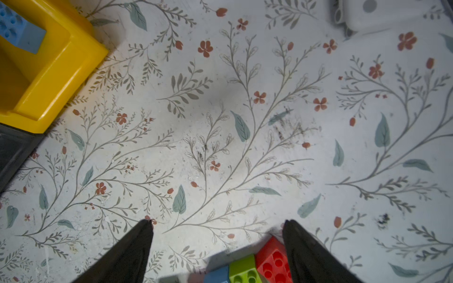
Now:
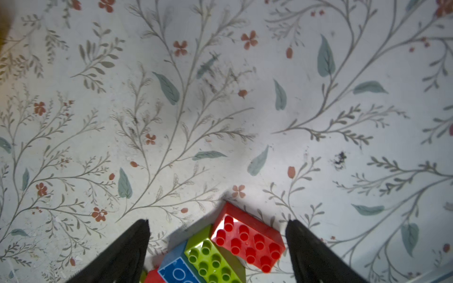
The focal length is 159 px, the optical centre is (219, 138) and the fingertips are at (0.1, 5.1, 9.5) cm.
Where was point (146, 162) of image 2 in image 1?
[206, 185]
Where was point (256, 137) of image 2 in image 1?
[311, 184]
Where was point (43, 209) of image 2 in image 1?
[96, 207]
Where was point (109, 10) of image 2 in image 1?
[205, 55]
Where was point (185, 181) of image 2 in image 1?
[238, 210]
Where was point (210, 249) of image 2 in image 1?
[256, 279]
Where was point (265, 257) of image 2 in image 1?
out of view
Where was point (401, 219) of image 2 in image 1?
out of view
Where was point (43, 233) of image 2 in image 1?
[89, 228]
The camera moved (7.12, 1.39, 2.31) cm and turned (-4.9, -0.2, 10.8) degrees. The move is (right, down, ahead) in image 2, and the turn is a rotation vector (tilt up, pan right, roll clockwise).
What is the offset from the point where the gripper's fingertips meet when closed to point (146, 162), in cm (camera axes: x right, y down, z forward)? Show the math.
Match in image 1: (206, 185)
Lens distortion: small
Without the rotation = (206, 185) rotated by (4.9, 0.2, -10.8) degrees = (214, 172)
Disparity in x = 214 − 146 = 68 px
Pixels from centre = 214 − 219 = -5 px
Depth = (focal length × move right − pixels from centre × move ahead) ÷ disparity = (159 × 7.12 − (-5) × 2.31) ÷ 68 = (1132.08 − (-11.55)) ÷ 68 = 1143.63 ÷ 68 = 16.8 cm
Right of the camera ≈ -7.7 cm
Down from the camera ≈ 2.3 cm
From the fingertips = (right, down, depth) − fingertips = (-7.7, 2.3, 16.8) − (0.1, 5.1, 9.5) = (-7.8, -2.8, 7.3) cm
Between the fingers? no
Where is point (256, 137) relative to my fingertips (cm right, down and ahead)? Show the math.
Match in image 1: (311, 184)
Lens distortion: small
Without the rotation = (311, 184) rotated by (4.9, 0.2, -10.8) degrees = (316, 152)
Disparity in x = 316 − 256 = 60 px
Pixels from centre = 316 − 219 = 97 px
Depth = (focal length × move right − pixels from centre × move ahead) ÷ disparity = (159 × 7.12 − 97 × 2.31) ÷ 60 = (1132.08 − 224.07) ÷ 60 = 908.01 ÷ 60 = 15.1 cm
Right of the camera = (x − centre x) × depth ÷ focal length = (256 − 219) × 15.1 ÷ 159 = 3.5 cm
Down from the camera = (y − centre y) × depth ÷ focal length = (137 − 138) × 15.1 ÷ 159 = -0.1 cm
From the fingertips = (right, down, depth) − fingertips = (3.5, -0.1, 15.1) − (0.1, 5.1, 9.5) = (3.4, -5.2, 5.6) cm
Between the fingers? no
